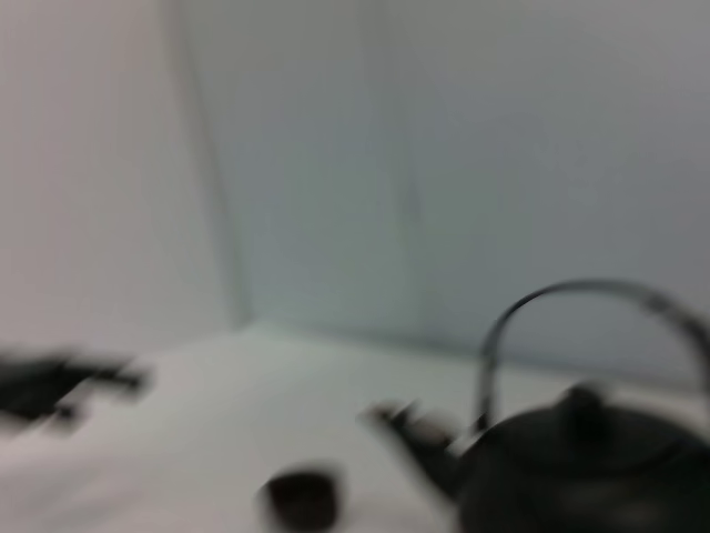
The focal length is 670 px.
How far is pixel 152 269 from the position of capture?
93.5 cm

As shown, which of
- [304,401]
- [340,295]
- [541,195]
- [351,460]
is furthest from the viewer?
[340,295]

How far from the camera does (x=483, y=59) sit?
61.2 centimetres

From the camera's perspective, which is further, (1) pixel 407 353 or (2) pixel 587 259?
(1) pixel 407 353

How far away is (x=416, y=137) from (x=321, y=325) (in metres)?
0.30

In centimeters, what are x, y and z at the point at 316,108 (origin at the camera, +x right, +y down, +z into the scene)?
(-5.2, -18.3, 77.1)

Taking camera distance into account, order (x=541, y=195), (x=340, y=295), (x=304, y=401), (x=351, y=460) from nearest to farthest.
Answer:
1. (x=351, y=460)
2. (x=541, y=195)
3. (x=304, y=401)
4. (x=340, y=295)

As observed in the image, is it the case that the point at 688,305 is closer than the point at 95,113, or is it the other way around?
the point at 688,305

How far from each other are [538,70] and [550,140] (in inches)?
2.36

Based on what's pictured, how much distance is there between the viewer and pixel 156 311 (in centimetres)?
94.1

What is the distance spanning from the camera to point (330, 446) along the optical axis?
0.57m

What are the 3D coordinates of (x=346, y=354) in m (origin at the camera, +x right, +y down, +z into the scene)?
(-0.020, 0.110, 0.848)

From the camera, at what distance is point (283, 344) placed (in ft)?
3.07

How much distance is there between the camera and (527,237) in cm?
62.8

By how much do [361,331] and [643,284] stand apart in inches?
14.09

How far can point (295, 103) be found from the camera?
31.17 inches

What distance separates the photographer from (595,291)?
0.59 metres

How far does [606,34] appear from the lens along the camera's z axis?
531 mm

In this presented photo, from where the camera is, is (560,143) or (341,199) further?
(341,199)

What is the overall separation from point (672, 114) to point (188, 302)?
69.2 cm

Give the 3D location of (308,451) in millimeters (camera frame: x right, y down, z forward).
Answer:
(-45, 154, 565)

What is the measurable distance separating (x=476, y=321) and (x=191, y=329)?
18.25 inches

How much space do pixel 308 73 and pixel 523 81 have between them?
27.2cm
